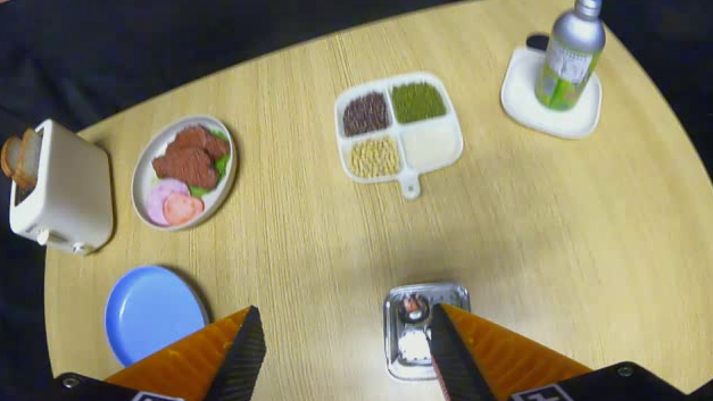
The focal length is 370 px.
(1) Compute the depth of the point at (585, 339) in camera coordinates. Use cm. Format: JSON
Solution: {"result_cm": 31.0}
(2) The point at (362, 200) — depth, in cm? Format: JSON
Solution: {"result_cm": 43.2}
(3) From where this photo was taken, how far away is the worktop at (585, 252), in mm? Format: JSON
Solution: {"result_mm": 344}
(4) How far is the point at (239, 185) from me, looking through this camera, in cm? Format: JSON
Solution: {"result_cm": 48.5}
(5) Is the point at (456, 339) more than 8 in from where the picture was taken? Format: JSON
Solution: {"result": false}
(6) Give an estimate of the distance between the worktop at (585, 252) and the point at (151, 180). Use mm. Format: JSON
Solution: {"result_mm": 604}
